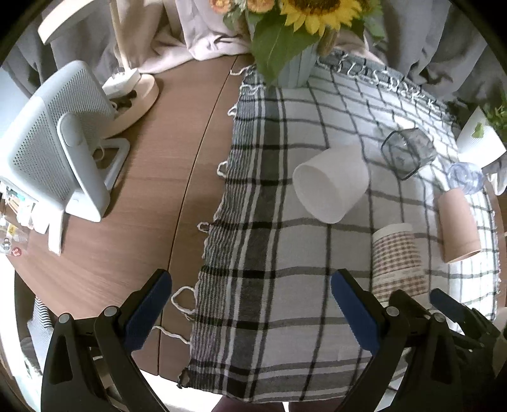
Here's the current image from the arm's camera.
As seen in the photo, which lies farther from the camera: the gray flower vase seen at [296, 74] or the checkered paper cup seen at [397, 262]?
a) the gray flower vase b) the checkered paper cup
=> a
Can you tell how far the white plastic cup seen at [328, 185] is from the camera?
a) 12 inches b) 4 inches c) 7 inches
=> c
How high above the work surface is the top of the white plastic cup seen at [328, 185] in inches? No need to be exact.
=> 3 inches
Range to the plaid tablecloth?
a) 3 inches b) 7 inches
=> b
